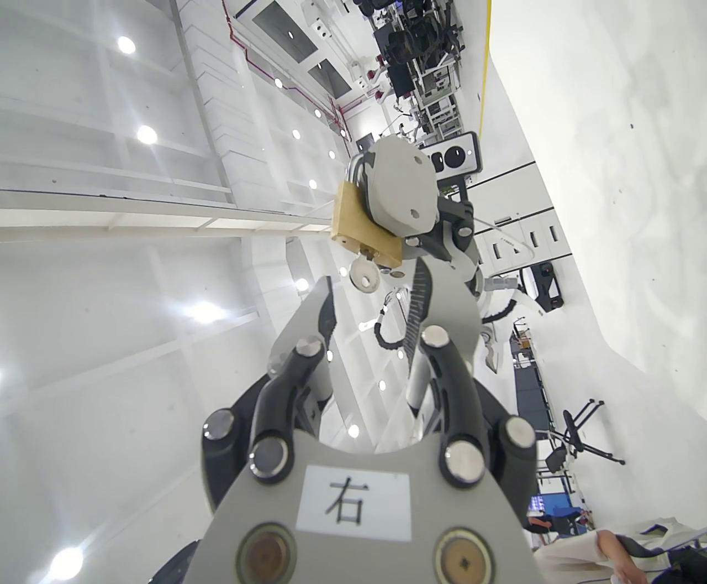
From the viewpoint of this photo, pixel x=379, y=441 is 507.7cm away.
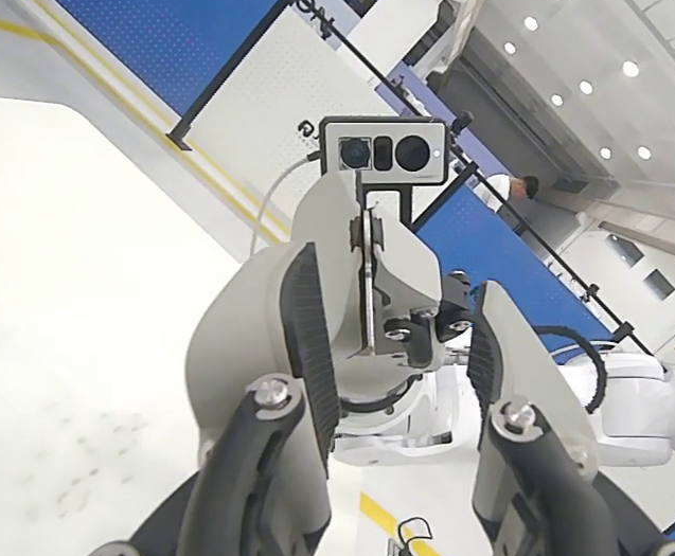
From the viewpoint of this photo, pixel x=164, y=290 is 57.2cm away.
